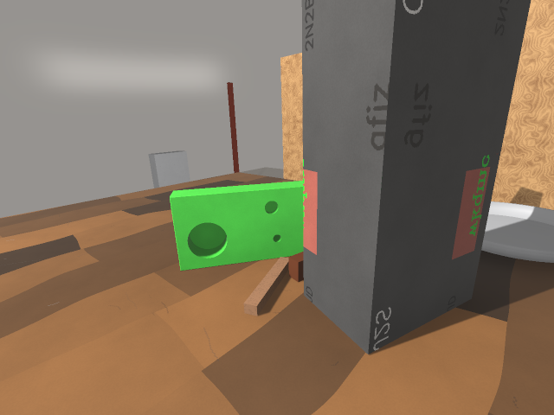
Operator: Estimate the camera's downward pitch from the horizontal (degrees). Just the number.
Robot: 17
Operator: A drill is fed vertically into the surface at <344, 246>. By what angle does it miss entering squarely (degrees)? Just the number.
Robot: 90
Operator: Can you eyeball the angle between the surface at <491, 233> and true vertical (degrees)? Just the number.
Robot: 90
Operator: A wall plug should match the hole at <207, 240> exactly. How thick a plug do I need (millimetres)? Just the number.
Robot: 34
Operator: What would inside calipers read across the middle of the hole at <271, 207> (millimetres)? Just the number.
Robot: 13
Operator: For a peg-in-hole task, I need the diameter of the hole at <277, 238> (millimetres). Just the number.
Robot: 8
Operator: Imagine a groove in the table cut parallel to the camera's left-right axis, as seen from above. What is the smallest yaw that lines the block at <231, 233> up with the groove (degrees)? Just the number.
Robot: 12
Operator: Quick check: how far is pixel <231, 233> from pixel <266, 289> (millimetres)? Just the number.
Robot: 67
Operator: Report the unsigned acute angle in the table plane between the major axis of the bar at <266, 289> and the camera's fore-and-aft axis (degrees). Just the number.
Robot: 22
